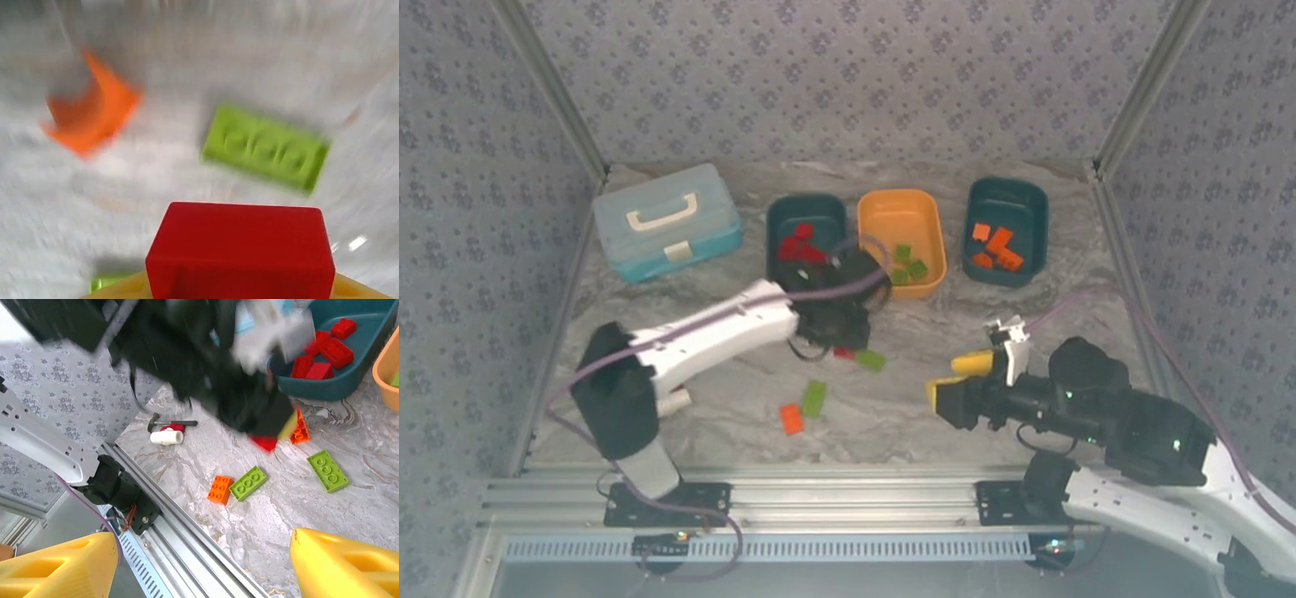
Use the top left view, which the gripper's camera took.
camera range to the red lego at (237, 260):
6.4 cm
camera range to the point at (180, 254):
6.6 cm
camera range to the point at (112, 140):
21.2 cm
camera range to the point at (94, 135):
14.9 cm
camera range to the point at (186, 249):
6.7 cm
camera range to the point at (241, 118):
20.4 cm
